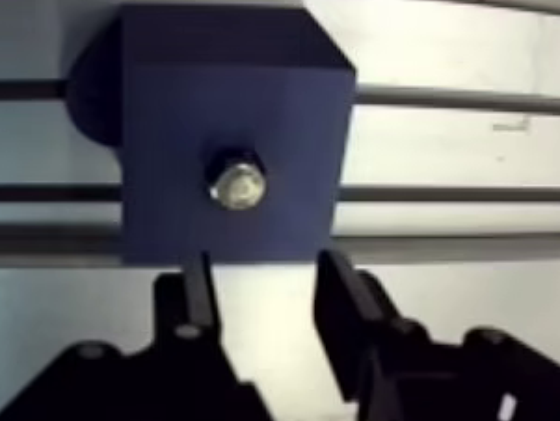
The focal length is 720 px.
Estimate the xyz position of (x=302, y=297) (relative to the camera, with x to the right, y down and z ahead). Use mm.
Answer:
(11, 42, 351)

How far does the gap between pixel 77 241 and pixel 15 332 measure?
0.057 m

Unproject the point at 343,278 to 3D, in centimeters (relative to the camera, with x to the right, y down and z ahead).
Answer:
(1.5, 1.5, 16.4)

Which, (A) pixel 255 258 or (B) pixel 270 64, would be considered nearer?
(B) pixel 270 64

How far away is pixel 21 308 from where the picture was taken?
1.045 ft

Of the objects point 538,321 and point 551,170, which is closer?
point 551,170

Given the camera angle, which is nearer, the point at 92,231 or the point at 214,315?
the point at 214,315

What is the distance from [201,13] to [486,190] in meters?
0.177

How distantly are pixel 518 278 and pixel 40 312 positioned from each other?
247 millimetres

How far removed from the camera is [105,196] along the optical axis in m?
0.312

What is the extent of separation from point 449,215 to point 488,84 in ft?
0.230

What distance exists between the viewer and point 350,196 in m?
0.339

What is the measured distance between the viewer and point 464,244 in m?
0.361

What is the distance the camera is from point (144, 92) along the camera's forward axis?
0.214 metres

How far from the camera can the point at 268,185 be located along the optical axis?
0.240 m

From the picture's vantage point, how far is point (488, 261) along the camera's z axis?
358mm

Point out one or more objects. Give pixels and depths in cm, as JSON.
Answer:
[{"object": "dark blue block", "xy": [185, 66], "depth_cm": 21.3}]

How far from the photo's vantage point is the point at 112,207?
31.4 centimetres
